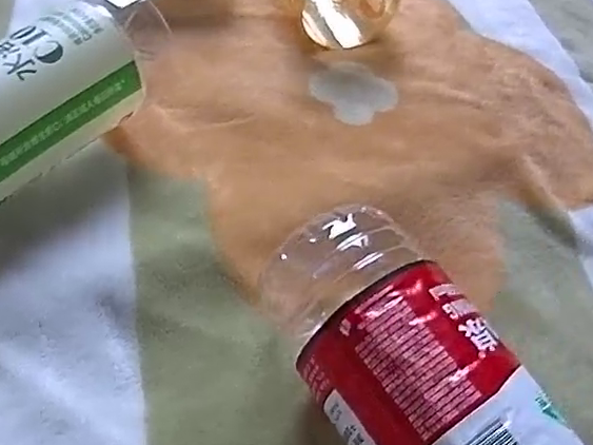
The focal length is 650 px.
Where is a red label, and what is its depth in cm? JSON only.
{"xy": [408, 352], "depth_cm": 19.5}
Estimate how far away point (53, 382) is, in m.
0.237
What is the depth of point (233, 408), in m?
0.240
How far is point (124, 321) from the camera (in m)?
0.253
